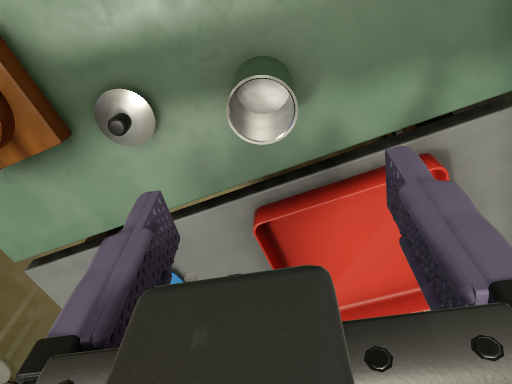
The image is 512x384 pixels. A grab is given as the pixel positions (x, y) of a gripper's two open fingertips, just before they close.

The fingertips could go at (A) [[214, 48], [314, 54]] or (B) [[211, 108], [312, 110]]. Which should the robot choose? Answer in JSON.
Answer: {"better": "B", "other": "slips"}

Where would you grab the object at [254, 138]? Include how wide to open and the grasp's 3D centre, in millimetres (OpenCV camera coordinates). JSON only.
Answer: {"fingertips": [[216, 97], [309, 100]], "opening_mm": 78, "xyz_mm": [6, -79, 304]}

